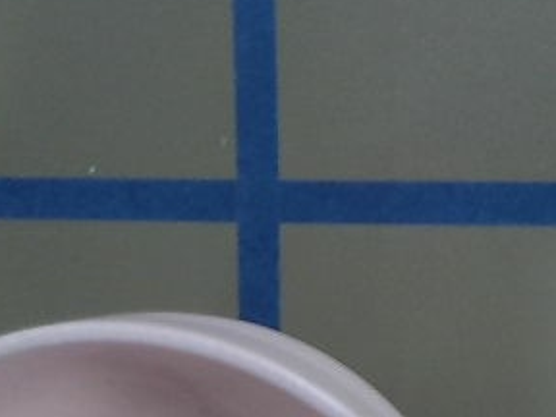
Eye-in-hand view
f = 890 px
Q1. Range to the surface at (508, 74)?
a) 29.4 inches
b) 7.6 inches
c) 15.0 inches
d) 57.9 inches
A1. b) 7.6 inches

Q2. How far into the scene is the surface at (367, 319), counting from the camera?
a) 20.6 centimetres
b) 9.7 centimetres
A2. a) 20.6 centimetres

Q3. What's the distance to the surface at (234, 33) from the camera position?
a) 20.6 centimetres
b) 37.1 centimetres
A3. a) 20.6 centimetres

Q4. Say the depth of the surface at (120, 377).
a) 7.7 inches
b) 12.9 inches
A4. a) 7.7 inches

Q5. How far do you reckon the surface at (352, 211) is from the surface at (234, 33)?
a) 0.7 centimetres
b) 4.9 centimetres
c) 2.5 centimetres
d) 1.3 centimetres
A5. b) 4.9 centimetres

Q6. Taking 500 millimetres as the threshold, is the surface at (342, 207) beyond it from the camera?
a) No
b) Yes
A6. a) No

